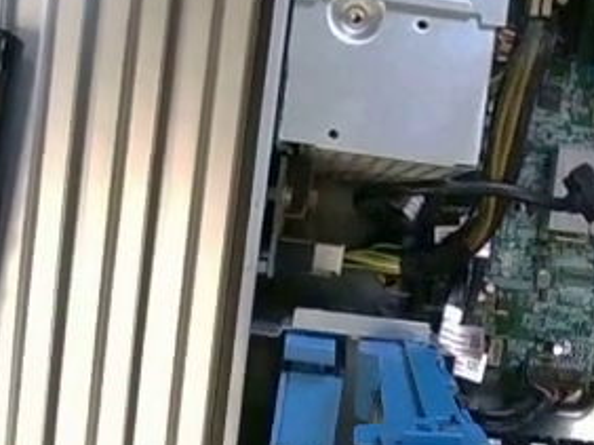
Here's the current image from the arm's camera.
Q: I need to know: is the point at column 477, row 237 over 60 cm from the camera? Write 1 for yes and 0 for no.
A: 0
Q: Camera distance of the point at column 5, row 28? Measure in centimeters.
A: 43.4 cm
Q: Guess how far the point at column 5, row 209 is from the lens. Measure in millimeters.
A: 432 mm
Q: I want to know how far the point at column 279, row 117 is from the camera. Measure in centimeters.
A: 26.1 cm
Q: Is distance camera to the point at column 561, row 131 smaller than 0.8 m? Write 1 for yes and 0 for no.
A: 1
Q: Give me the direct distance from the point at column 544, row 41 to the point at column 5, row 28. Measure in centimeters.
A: 26.5 cm
